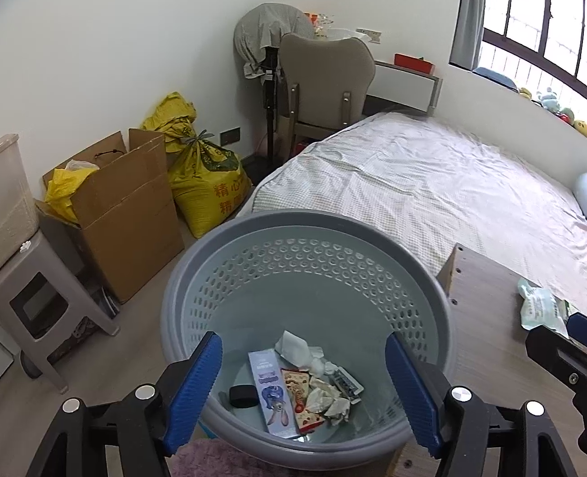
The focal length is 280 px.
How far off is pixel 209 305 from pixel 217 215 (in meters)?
1.04

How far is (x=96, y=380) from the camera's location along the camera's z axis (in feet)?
2.25

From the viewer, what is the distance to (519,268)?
1.478ft

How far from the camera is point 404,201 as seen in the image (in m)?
0.58

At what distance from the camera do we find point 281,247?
339mm

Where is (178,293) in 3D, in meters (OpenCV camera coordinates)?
(-0.096, 0.043, 0.211)

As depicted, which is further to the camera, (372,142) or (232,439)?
(372,142)

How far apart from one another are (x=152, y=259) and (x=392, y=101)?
53.54 inches

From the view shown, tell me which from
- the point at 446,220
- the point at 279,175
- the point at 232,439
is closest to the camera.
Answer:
the point at 232,439

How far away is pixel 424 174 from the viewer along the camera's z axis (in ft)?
2.39

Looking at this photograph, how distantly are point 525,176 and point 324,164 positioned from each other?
109.3 cm

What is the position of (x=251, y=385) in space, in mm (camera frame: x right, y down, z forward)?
(-60, 203, 346)

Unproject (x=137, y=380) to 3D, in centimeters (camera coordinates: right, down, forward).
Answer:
(-52.8, 45.0, 72.4)

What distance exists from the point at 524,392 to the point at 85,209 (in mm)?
1004

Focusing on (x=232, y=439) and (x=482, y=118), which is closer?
(x=232, y=439)

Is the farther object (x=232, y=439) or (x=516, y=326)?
(x=516, y=326)

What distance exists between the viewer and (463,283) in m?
0.28

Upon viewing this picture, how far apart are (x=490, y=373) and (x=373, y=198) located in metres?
0.45

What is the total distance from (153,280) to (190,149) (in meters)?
0.60

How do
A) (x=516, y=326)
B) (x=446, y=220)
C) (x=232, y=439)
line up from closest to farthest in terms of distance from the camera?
(x=232, y=439)
(x=516, y=326)
(x=446, y=220)

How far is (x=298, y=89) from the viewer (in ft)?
4.01

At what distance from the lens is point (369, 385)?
34.7 cm

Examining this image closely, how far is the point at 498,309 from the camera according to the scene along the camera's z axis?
0.26 metres
